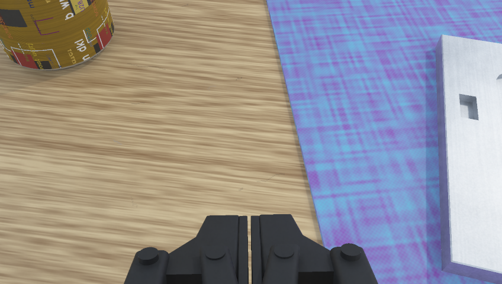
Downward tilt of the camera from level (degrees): 52 deg
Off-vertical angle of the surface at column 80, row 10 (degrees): 0 deg
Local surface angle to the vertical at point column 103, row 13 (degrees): 0 deg
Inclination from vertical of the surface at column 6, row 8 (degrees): 0 deg
